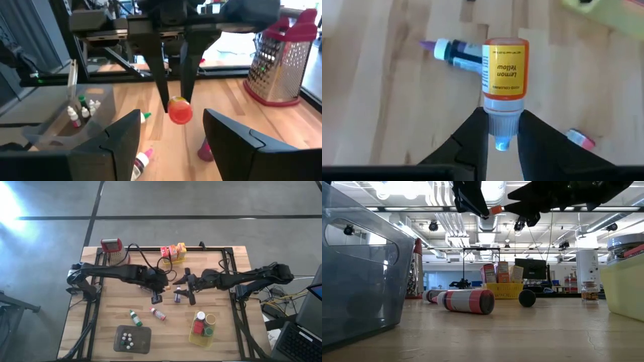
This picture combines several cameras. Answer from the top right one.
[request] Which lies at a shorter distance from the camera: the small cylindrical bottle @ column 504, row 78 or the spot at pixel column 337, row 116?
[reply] The small cylindrical bottle @ column 504, row 78.
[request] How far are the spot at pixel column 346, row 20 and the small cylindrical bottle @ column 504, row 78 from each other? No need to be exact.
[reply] Approx. 33cm.
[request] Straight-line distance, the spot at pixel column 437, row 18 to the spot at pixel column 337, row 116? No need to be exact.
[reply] Approx. 19cm.
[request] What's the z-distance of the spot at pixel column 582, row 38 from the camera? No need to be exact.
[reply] Approx. 33cm.
